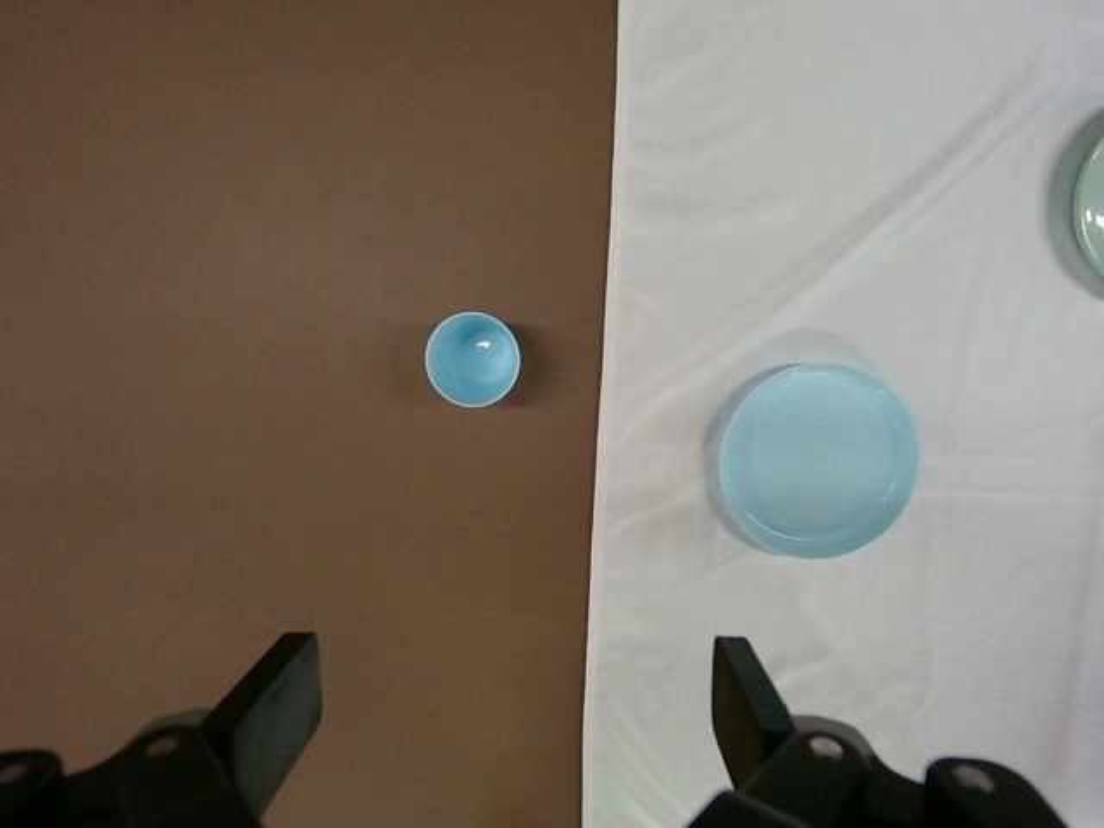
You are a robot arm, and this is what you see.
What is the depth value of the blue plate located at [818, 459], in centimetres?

62.8

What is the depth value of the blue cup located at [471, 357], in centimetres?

61.9

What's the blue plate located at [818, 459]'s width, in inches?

7.5

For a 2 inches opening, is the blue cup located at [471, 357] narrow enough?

No.

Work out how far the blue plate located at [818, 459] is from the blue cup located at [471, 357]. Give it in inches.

13.3

